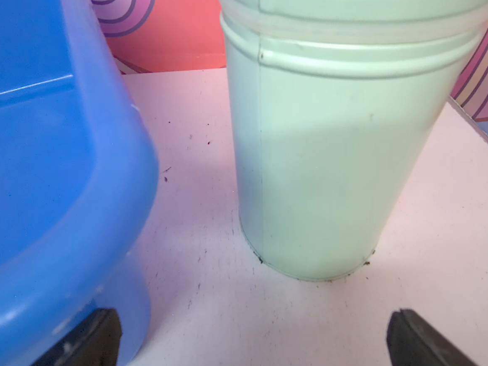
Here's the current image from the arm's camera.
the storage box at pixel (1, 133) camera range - 11.4 inches
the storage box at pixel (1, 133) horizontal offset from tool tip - 10.5 inches to the left
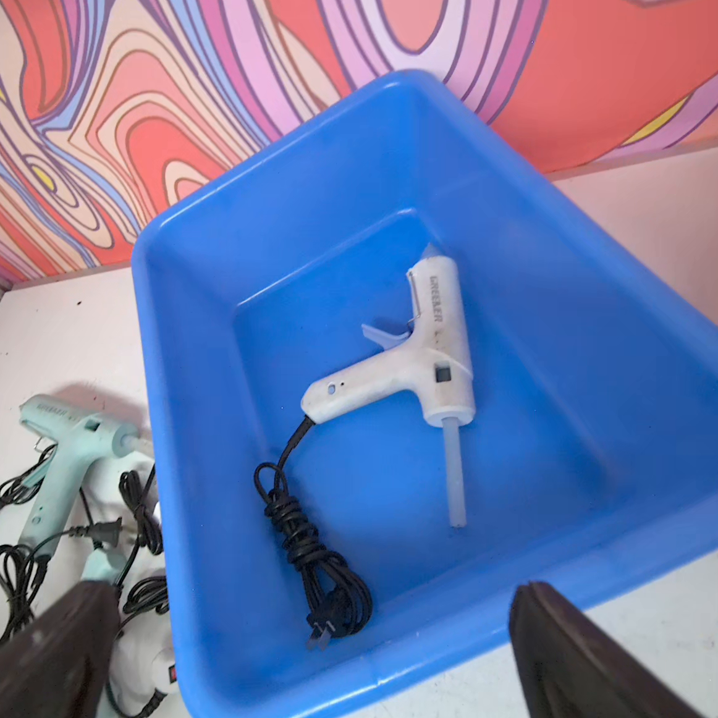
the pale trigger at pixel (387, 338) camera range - 15.0 inches
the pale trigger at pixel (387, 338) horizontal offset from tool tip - 2.3 inches to the right
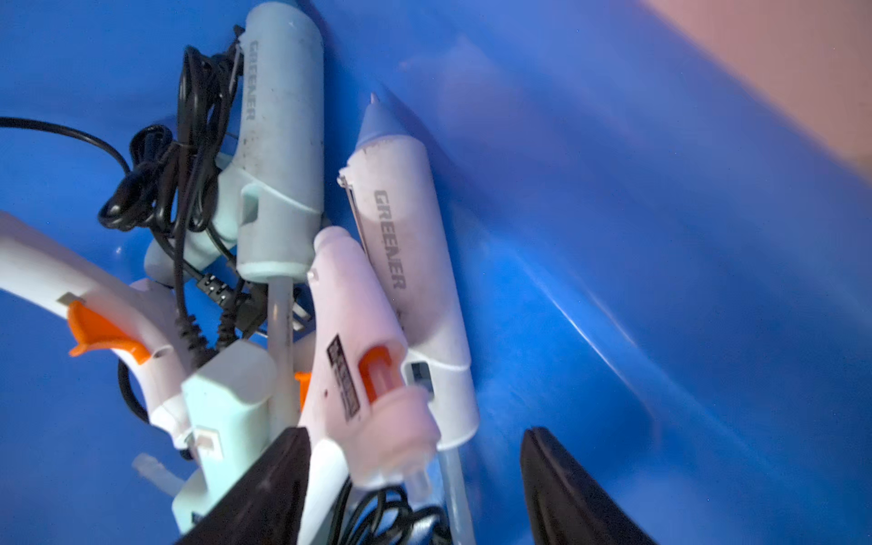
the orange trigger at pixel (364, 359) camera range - 4.1 inches
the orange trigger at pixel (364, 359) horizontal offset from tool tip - 0.8 inches to the left
